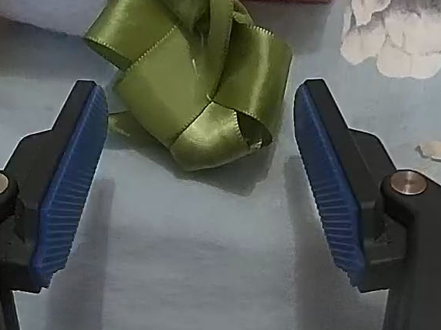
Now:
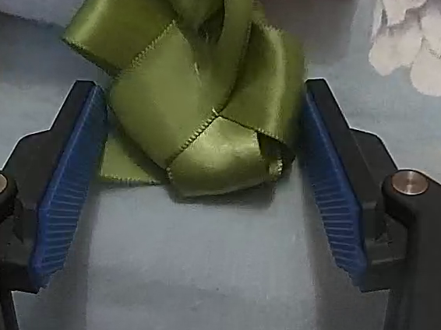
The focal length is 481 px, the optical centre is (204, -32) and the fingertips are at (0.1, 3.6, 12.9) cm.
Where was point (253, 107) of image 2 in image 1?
[237, 92]
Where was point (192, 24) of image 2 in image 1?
[188, 26]
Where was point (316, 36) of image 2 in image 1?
[294, 34]
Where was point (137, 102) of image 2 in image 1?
[143, 91]
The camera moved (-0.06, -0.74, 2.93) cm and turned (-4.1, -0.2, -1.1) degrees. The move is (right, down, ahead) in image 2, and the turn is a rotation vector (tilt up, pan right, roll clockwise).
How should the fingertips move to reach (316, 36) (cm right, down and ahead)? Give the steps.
Same point in image 1: (294, 34)
Lens distortion: small
With the camera's turn undone = (294, 34) rotated by (4.1, 0.2, 1.1) degrees = (294, 1)
Disparity in y = 1 - 36 = -35 px
Pixels from centre = 1 - (-32) = 33 px
Depth = (focal length * move down - pixels from centre * move ahead) / disparity = (481 * (-0.74) - 33 * 2.93) / (-35) = (-355.94 - 96.69) / (-35) = -452.63 / (-35) = 12.9 cm
Right of the camera = (x - centre x) * depth / focal length = (316 - 204) * 12.9 / 481 = 3.0 cm
Down from the camera = (y - centre y) * depth / focal length = (36 - (-32)) * 12.9 / 481 = 1.8 cm
Offset = (right, down, depth) - fingertips = (3.0, 1.8, 12.9) - (0.1, 3.6, 12.9) = (2.9, -1.8, 0.0) cm
If I closed now, would that point be between the fingertips? maybe
